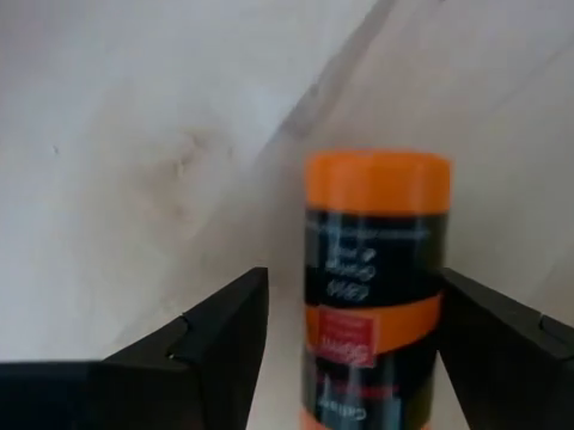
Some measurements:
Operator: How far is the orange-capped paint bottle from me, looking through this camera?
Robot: Depth: 76 mm.
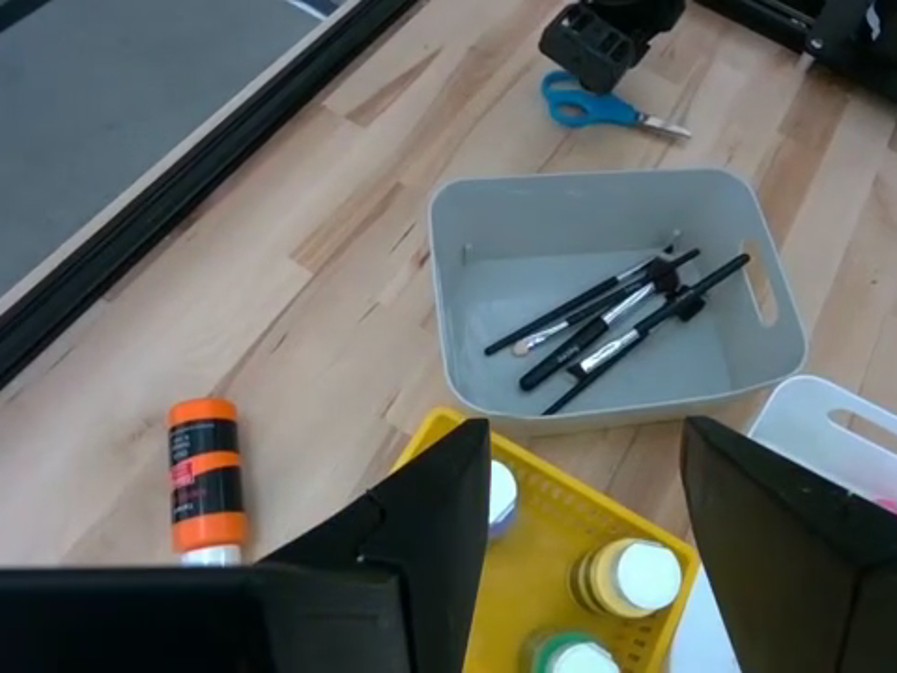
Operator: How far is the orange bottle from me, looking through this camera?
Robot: Depth: 305 mm.
